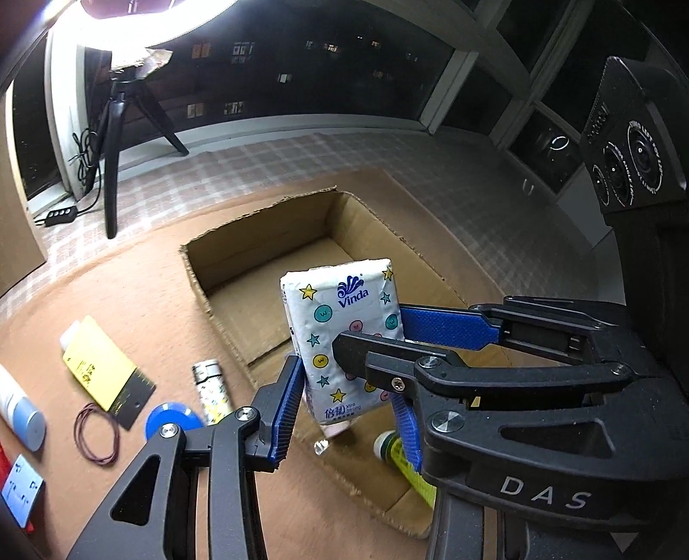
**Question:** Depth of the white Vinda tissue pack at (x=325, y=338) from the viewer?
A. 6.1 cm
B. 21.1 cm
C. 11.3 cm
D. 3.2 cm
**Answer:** C

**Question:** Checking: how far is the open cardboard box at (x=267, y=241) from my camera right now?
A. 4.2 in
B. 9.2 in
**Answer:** B

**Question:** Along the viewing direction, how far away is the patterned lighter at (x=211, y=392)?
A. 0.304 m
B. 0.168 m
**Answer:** B

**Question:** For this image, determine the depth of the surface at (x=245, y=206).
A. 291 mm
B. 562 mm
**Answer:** A

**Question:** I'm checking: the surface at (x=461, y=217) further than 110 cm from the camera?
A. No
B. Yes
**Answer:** A

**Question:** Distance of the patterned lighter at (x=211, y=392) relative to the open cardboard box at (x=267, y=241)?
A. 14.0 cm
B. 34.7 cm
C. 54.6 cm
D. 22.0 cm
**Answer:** A

